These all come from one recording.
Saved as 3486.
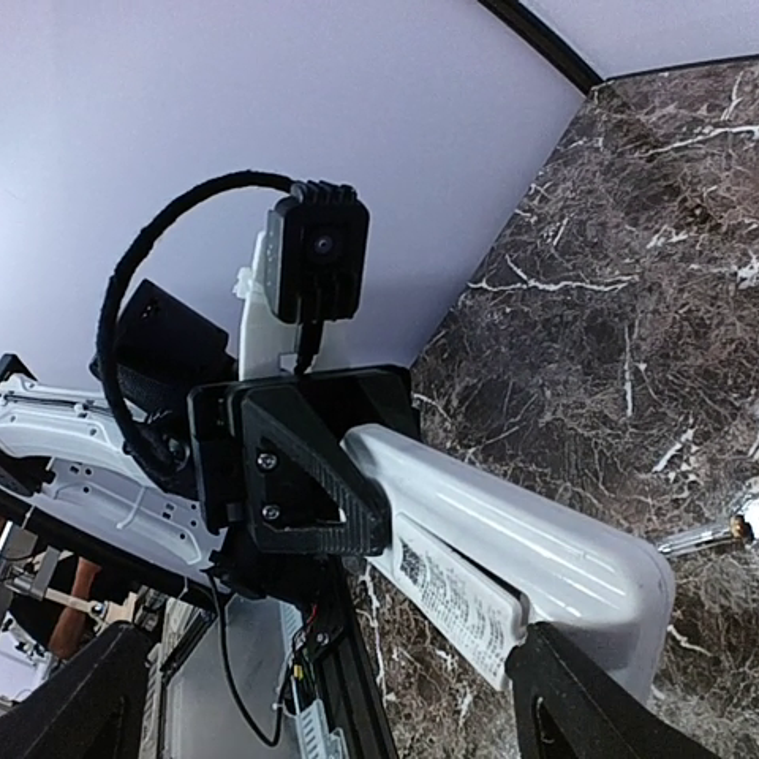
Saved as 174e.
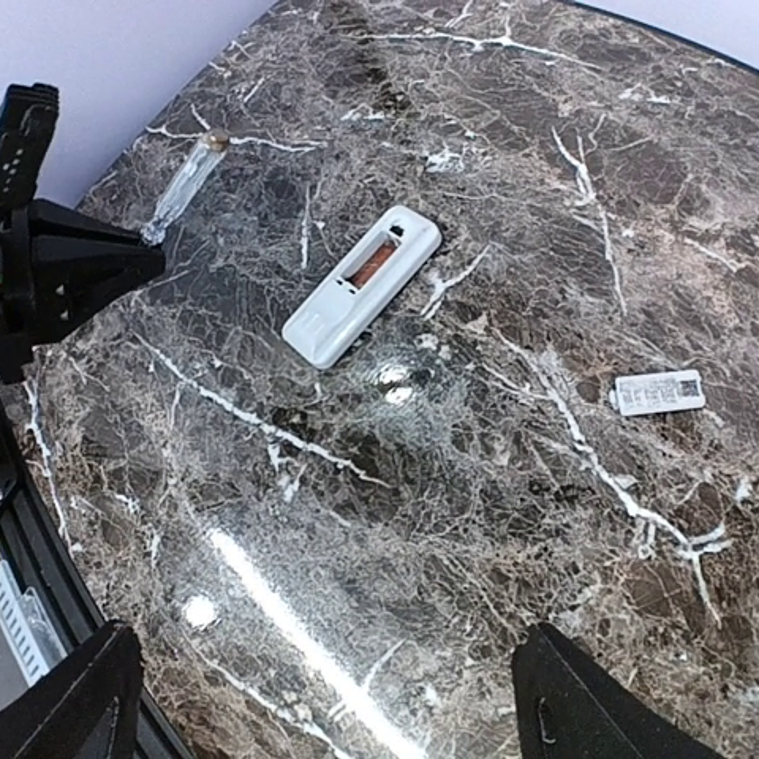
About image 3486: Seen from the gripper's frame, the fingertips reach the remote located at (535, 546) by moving 41 millimetres to the right, 14 millimetres up and 14 millimetres forward.
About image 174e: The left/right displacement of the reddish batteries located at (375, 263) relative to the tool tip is 32 millimetres to the right.
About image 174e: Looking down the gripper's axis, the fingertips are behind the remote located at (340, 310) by 292 millimetres.
